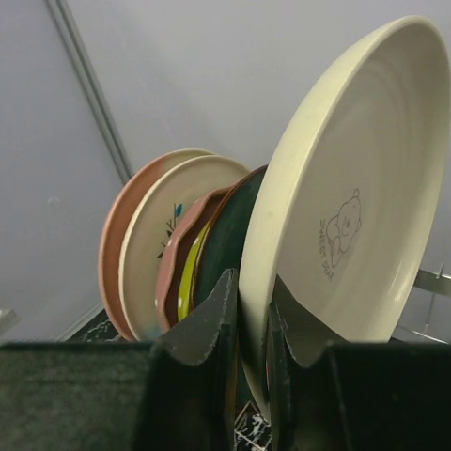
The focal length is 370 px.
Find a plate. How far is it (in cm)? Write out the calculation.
Position in the image: (199, 176)
Edges: (124, 312), (211, 155)
Span in the image = √((211 − 124)² + (312 − 155)²) = 179 px
Real span ≈ 15.9 cm
Depth = focal length × real span ÷ span in the image = 370 × 15.9 ÷ 179 = 32.9 cm
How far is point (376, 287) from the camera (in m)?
0.247
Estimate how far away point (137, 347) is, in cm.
3.6
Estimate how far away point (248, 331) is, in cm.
11.5
